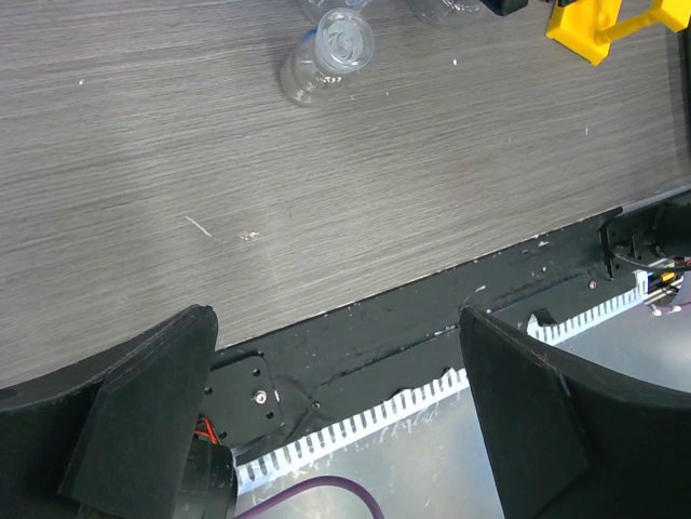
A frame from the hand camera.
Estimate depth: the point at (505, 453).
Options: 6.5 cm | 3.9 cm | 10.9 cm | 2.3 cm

10.9 cm

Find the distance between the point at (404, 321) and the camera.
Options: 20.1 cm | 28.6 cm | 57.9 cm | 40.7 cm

40.7 cm

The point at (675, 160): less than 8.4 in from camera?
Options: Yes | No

No

